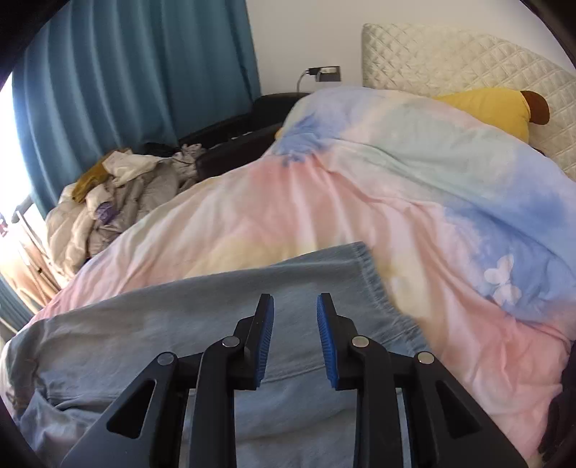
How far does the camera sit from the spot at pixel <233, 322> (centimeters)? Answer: 24.9 cm
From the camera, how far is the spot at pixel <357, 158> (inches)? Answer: 16.7 in
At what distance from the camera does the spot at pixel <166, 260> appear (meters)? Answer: 0.349 m
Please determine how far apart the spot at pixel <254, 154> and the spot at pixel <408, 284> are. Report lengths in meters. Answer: 0.743 m
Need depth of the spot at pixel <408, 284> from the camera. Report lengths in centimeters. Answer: 24.0 cm
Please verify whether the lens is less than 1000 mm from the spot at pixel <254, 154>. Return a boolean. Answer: True
